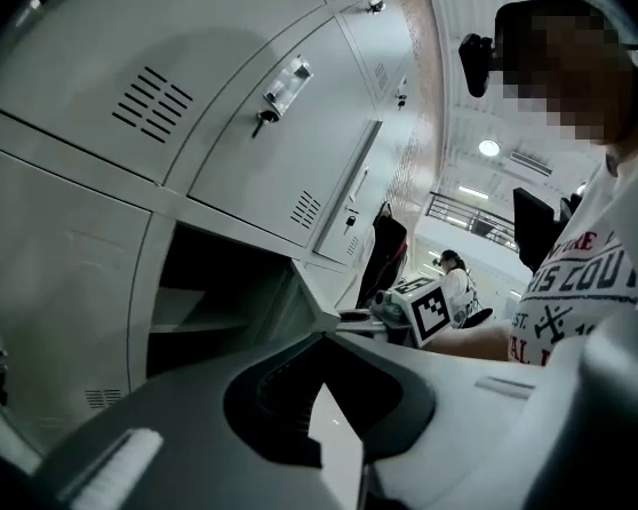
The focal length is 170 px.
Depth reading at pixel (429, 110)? roughly 204.1 cm
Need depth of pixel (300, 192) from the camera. roughly 31.1 cm
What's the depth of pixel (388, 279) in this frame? roughly 119.4 cm
